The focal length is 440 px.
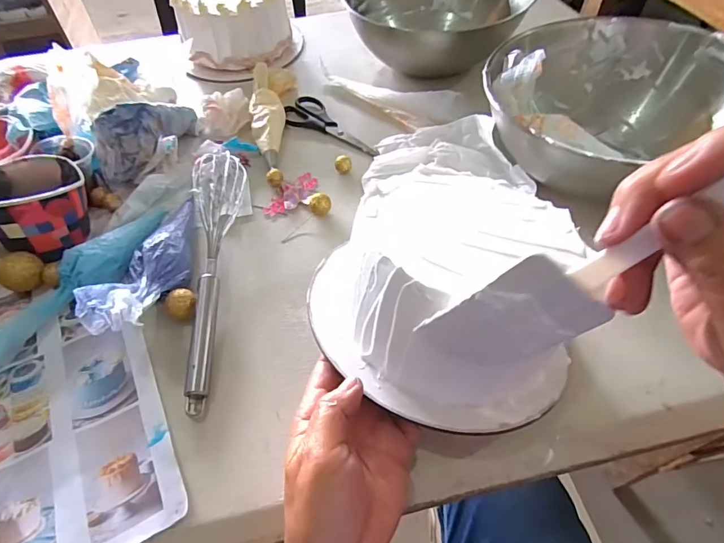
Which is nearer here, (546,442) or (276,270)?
(546,442)

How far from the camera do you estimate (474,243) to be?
0.28 metres

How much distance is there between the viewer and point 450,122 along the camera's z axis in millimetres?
522

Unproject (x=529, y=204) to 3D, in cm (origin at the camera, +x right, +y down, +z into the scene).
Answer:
(12.0, -4.9, 33.0)

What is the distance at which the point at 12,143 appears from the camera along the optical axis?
0.42 m

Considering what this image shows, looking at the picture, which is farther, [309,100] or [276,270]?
[309,100]

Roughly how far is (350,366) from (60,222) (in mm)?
311

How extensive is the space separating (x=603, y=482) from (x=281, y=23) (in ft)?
3.52

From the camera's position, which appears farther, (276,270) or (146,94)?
(146,94)

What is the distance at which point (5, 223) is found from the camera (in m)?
0.38

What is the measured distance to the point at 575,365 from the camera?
0.34 metres

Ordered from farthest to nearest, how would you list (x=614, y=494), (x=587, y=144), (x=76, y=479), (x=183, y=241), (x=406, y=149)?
(x=614, y=494) → (x=406, y=149) → (x=587, y=144) → (x=183, y=241) → (x=76, y=479)

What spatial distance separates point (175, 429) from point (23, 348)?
161 millimetres

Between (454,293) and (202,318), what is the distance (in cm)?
21.3

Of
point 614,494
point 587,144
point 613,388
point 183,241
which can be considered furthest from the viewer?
point 614,494

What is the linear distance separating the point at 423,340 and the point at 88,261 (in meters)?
0.30

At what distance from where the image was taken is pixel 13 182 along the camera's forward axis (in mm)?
402

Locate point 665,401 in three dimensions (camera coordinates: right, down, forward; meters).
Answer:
(0.212, 0.092, 0.327)

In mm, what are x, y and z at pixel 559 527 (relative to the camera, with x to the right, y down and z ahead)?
(208, 273, 486)

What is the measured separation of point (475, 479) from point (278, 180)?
344 millimetres

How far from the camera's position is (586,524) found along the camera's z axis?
0.95 metres

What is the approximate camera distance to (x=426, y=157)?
0.49 meters

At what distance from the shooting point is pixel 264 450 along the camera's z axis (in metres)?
0.31
